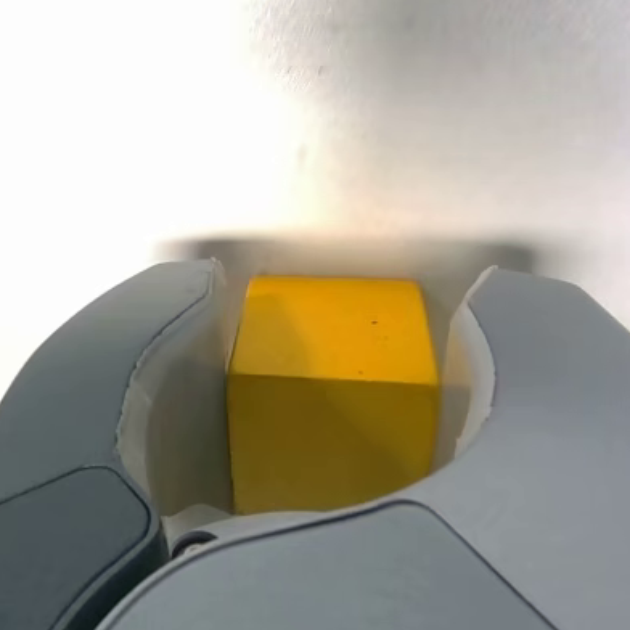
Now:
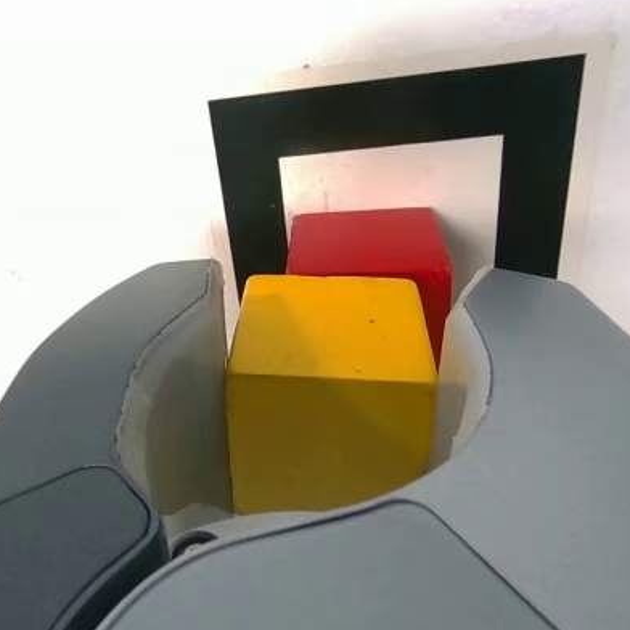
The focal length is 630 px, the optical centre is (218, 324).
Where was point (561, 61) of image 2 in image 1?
out of view
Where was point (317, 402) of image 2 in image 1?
moved
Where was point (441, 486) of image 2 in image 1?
on the gripper
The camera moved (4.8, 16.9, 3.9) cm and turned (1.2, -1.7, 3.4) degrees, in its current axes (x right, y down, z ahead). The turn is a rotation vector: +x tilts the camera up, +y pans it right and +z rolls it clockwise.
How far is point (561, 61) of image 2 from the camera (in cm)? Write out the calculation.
In image 1: out of view, so can't triangulate
Estimated depth: about 15.7 cm
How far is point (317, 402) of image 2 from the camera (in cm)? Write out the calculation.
In image 1: it moved, so can't triangulate
Estimated depth: about 11.6 cm
